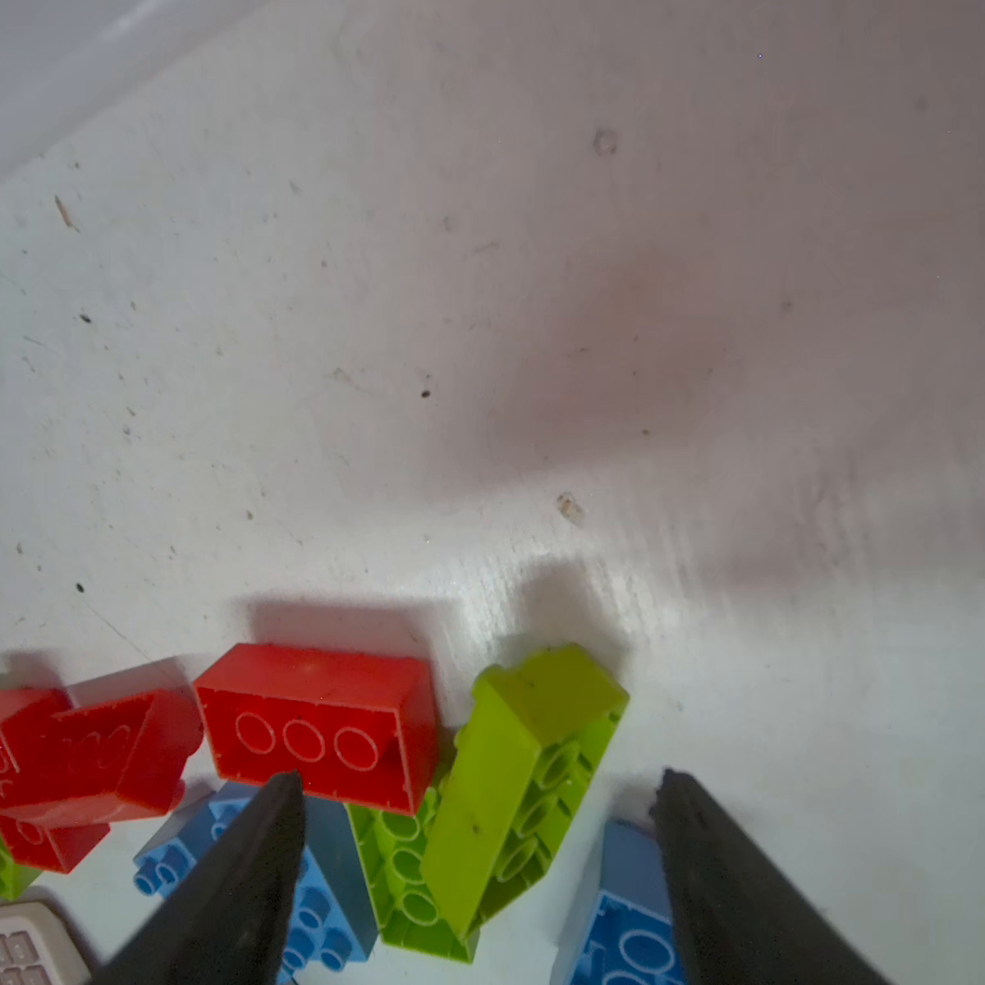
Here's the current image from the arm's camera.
### Viewed in portrait after a clockwise quarter-turn, does the red lego at 332,716 lie toward the bottom or top?
a. top
b. bottom
a. top

### If I drag the red lego at 332,716 straight toward the blue lego at 616,946, which way does it move in the image, left or right?
a. left
b. right
b. right

